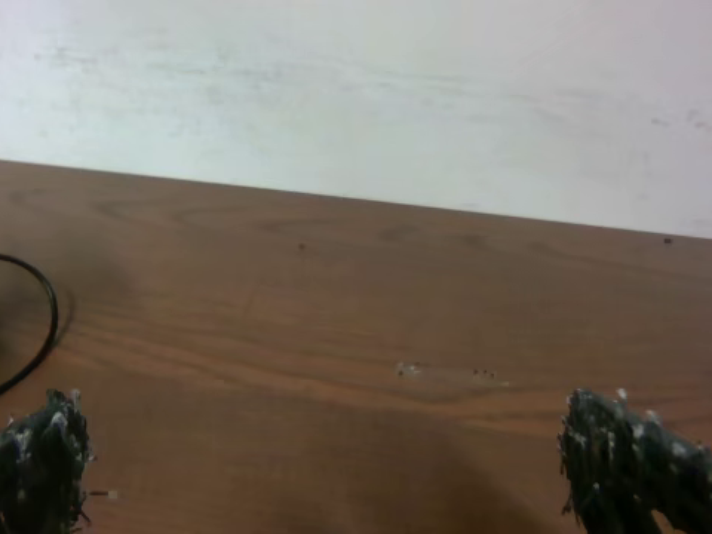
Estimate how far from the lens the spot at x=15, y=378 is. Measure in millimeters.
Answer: 300
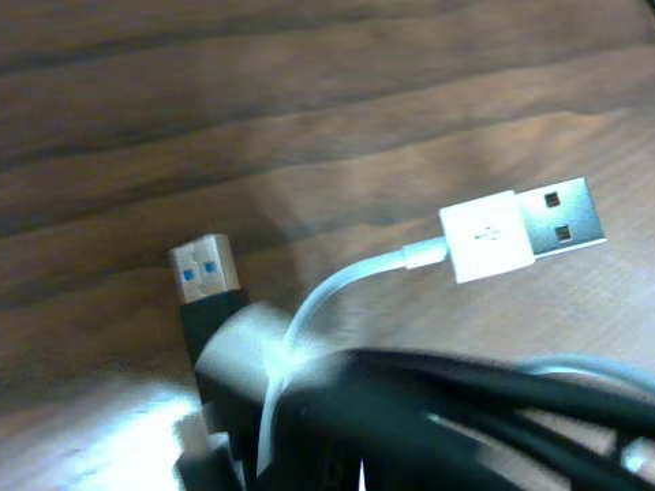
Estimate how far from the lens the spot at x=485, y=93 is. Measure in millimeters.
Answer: 127
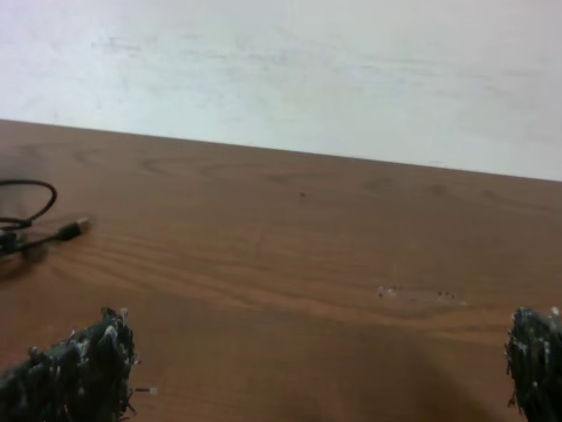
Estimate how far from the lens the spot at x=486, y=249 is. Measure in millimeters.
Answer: 401
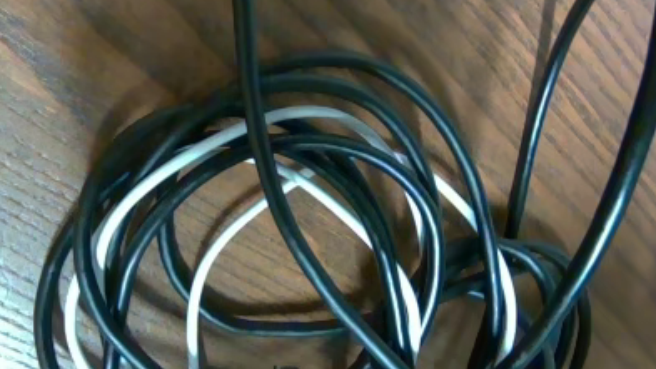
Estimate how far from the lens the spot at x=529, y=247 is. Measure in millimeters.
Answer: 189
